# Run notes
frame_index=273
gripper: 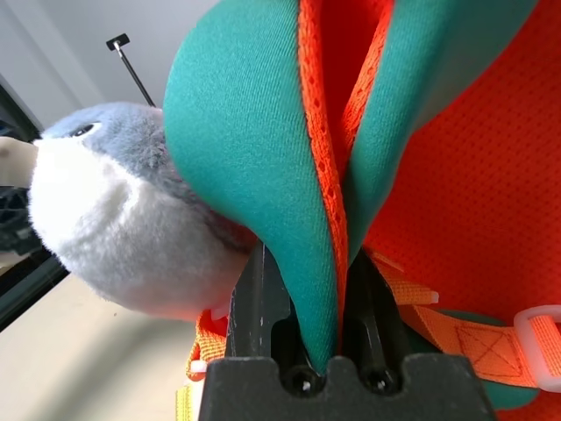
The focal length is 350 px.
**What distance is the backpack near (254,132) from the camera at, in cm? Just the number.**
7.0

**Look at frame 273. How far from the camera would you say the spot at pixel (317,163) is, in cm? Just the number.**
6.8

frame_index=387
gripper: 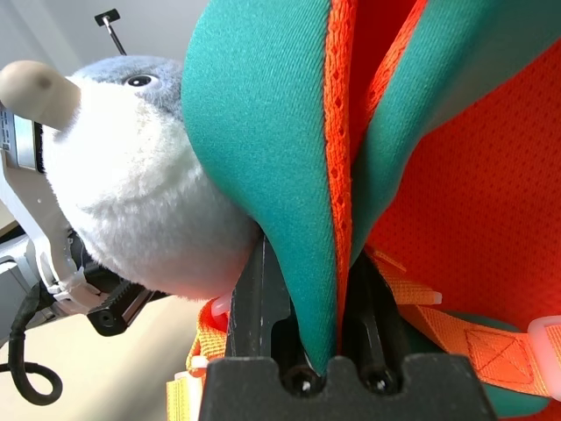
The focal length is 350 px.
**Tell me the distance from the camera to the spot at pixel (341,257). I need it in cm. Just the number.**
7.4

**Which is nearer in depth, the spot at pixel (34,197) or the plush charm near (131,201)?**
plush charm near (131,201)

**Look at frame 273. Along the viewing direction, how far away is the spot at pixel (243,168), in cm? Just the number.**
7.3

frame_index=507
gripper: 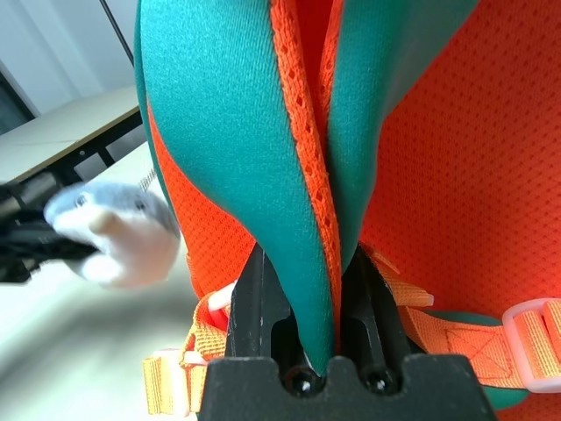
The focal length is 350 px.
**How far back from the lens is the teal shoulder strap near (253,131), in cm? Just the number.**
6.7

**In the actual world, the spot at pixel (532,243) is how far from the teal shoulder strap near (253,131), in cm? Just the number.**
10.8

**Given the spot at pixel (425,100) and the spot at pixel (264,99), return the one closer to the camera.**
spot at pixel (264,99)

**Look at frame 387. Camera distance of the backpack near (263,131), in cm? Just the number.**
7.5

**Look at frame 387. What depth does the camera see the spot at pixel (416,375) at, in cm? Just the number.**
6.2

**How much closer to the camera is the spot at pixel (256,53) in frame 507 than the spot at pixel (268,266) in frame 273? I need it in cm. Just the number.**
2.5

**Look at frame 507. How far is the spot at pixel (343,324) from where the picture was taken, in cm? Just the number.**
8.0

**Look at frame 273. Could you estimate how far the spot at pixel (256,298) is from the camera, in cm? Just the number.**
8.3

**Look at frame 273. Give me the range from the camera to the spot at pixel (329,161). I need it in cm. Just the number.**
6.8

